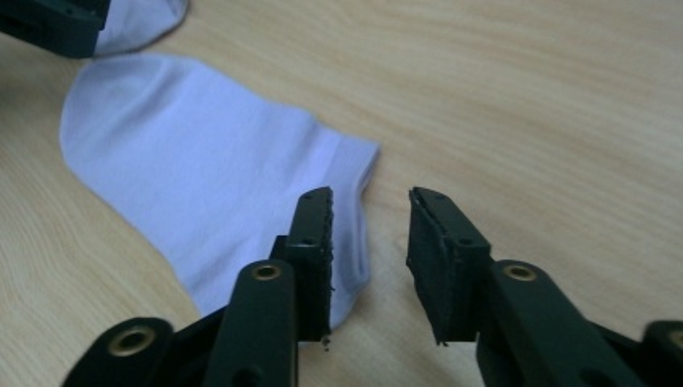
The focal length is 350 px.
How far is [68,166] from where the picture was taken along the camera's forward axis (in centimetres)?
16.5

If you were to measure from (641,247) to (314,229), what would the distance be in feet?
0.39

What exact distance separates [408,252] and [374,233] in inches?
0.53

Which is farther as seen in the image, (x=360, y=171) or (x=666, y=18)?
(x=666, y=18)

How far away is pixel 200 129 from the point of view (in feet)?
0.54

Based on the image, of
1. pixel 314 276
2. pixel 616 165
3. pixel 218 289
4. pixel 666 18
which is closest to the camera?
pixel 314 276

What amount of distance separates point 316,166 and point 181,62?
0.11m

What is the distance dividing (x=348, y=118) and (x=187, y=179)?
2.94 inches

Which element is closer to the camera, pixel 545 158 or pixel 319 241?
pixel 319 241

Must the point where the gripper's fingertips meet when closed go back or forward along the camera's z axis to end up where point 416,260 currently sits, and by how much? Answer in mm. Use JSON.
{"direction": "back", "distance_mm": 19}

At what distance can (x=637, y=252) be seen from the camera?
4.69 inches

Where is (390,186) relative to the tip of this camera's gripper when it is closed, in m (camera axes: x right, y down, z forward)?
(0.011, -0.009, 0.029)

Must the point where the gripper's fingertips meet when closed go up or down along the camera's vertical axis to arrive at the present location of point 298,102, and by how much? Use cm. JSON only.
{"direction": "up", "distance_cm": 5.0}

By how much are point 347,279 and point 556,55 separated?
146 millimetres

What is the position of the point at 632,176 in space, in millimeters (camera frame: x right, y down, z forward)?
(111, -6, 132)

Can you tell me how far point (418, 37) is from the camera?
0.595 feet

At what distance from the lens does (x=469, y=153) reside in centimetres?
14.4

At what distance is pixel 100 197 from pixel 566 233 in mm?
190

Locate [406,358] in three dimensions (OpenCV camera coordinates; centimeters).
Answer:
(2.1, 5.2, 11.1)

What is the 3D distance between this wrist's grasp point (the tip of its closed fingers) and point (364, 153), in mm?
39

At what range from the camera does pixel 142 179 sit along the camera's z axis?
153mm

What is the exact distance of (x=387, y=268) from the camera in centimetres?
12.5

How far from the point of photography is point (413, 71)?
6.70 inches

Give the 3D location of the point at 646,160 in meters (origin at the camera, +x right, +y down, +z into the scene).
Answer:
(0.119, -0.013, 0.135)

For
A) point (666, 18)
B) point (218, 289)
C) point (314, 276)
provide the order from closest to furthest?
point (314, 276) < point (218, 289) < point (666, 18)

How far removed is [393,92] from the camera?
0.17 meters

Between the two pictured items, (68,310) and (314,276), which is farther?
(68,310)
